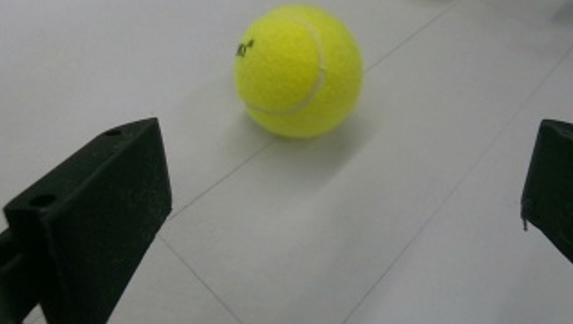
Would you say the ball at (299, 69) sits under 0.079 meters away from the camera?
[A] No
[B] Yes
A
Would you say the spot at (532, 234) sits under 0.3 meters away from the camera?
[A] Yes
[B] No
A
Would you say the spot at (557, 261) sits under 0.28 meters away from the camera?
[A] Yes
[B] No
A
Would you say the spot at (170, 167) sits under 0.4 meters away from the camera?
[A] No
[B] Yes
B
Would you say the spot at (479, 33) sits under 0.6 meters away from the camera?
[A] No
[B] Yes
B
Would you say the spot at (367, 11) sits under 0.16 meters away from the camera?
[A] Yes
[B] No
B
